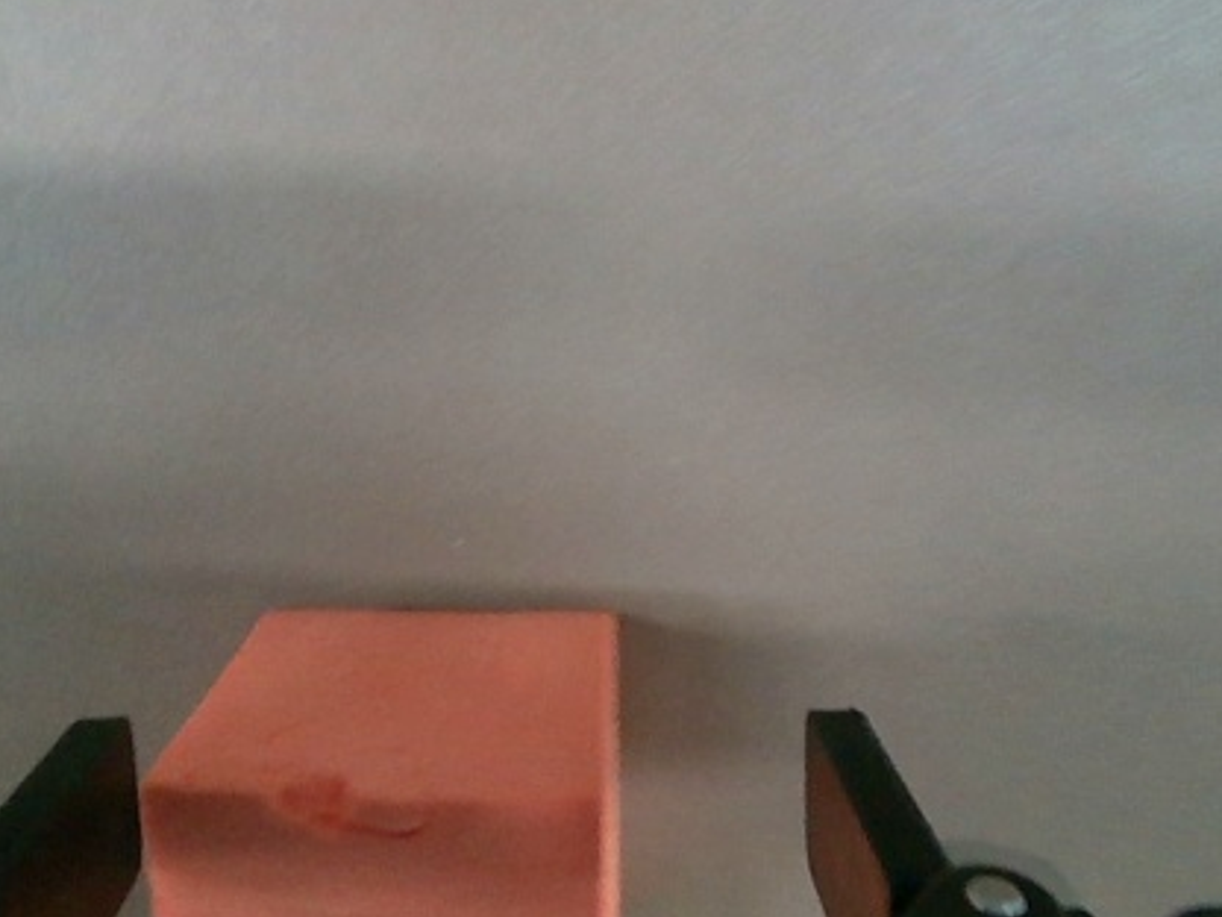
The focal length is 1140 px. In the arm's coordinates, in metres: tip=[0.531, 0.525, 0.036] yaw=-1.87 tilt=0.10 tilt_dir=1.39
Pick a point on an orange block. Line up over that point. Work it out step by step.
Orange block: at (380, 812)
Where the gripper would land: (473, 730)
Offset right in the picture ≈ -0.007 m
Offset up in the picture ≈ 0.004 m
Picture right, in the arm's axes = (cos(yaw), sin(yaw)) = (cos(-1.87), sin(-1.87)) = (-0.295, -0.956)
Picture up, in the arm's axes = (-sin(yaw), cos(yaw)) = (0.956, -0.295)
Move = offset right * picture right + offset up * picture up = -0.007 * (-0.295, -0.956) + 0.004 * (0.956, -0.295) = (0.006, 0.006) m
Goal = tip + move = (0.531, 0.525) + (0.006, 0.006) = (0.537, 0.531) m
Distance to move = sqrt(0.006^2 + 0.006^2) = 0.008 m
Lined up to begin with (within 0.02 m)? 0.008 < 0.02, so yes
